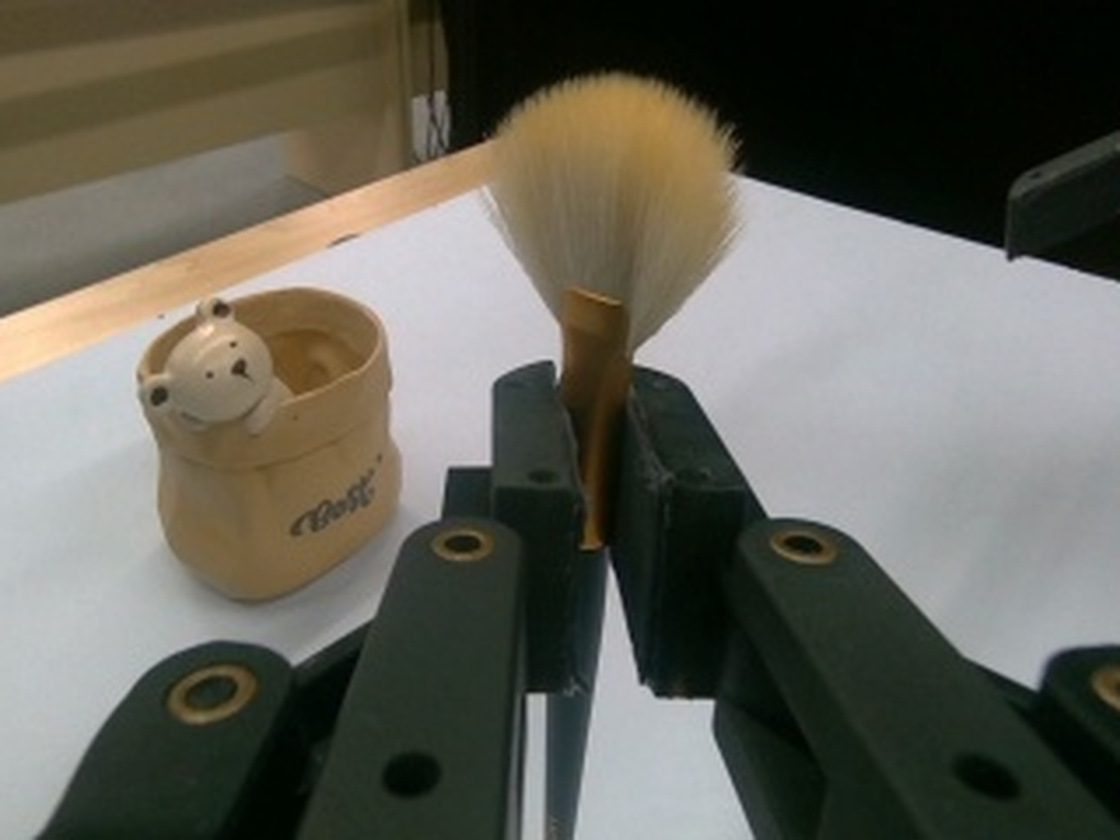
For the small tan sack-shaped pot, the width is 0.07 m.
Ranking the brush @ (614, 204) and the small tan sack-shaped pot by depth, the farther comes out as the small tan sack-shaped pot.
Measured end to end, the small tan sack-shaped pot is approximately 0.10 m.
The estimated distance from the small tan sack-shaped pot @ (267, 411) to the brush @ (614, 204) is 0.15 m.
